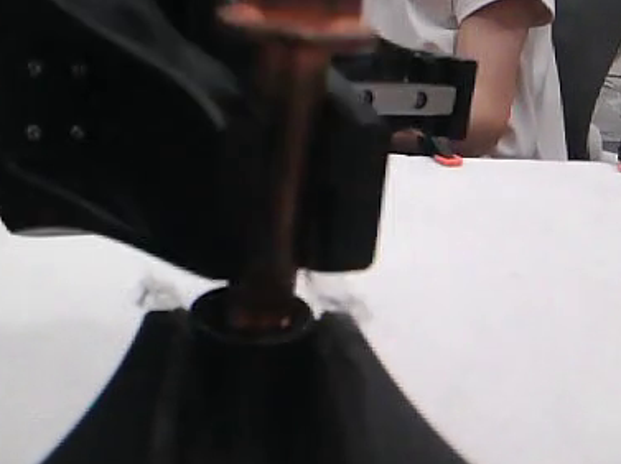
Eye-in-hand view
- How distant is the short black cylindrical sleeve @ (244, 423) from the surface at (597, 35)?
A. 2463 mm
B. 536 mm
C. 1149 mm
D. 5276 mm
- C.
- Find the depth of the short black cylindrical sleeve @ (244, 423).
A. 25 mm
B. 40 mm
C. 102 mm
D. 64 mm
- C.
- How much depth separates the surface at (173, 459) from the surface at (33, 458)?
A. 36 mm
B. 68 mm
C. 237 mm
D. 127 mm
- C.
